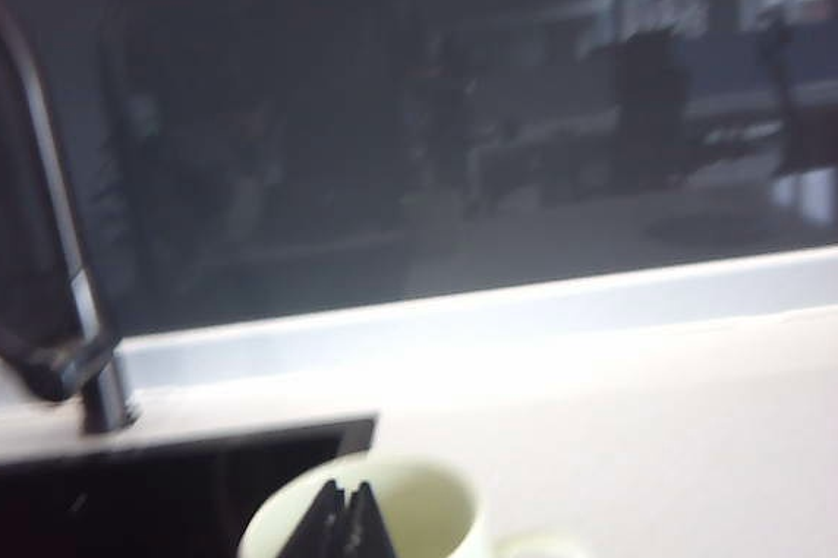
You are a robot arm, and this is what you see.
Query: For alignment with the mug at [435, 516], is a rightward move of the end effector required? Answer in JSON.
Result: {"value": true}
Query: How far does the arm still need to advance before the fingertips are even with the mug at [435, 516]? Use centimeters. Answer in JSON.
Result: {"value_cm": 11.4}
